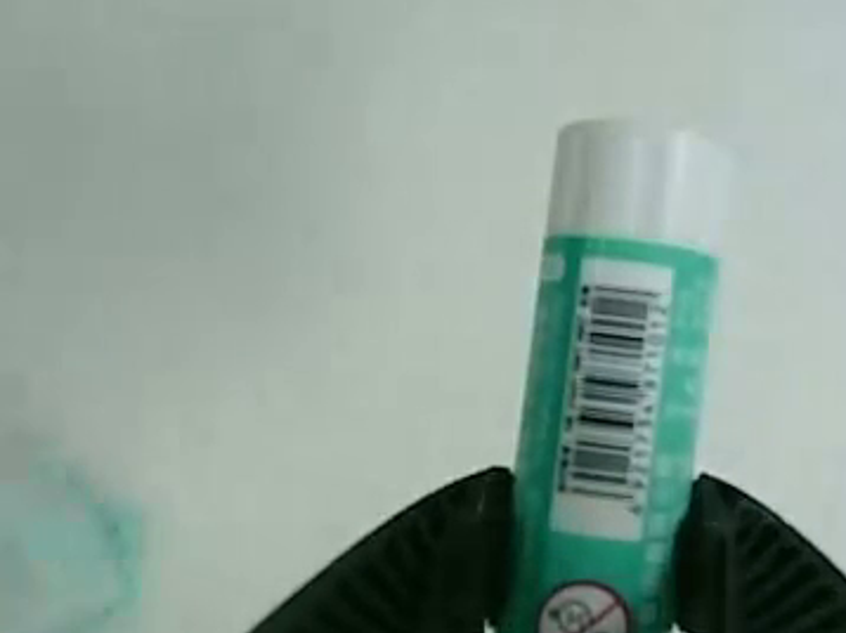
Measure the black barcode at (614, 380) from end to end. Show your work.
Physical size ≈ 2.5 cm
Edge pixels: (600, 497), (626, 286)
Apparent size = √((626 − 600)² + (497 − 286)²) = 213 px
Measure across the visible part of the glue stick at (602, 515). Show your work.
Physical size ≈ 1.9 cm
Edge pixels: (516, 505), (676, 525)
Apparent size = √((676 − 516)² + (525 − 505)²) = 161 px
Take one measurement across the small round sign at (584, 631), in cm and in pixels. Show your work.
Physical size ≈ 1.1 cm
Edge pixels: (537, 631), (629, 631)
Apparent size = 629 − 537 = 92 px
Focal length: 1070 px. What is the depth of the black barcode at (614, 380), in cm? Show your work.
Depth = focal length × physical size ÷ apparent size = 1070 × 2.5 ÷ 213 = 12.6 cm
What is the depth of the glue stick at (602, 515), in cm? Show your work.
Depth = focal length × physical size ÷ apparent size = 1070 × 1.9 ÷ 161 = 12.6 cm
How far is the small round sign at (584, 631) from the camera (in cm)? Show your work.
Depth = focal length × physical size ÷ apparent size = 1070 × 1.1 ÷ 92 = 12.8 cm
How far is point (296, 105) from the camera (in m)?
0.265
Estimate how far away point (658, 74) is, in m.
0.280
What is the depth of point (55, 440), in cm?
24.8
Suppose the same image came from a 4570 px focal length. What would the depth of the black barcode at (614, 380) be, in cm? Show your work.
Depth = focal length × physical size ÷ apparent size = 4570 × 2.5 ÷ 213 = 53.6 cm
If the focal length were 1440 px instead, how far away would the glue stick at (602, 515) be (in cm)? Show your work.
Depth = focal length × physical size ÷ apparent size = 1440 × 1.9 ÷ 161 = 17.0 cm
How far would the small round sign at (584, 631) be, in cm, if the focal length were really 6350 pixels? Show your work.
Depth = focal length × physical size ÷ apparent size = 6350 × 1.1 ÷ 92 = 75.9 cm
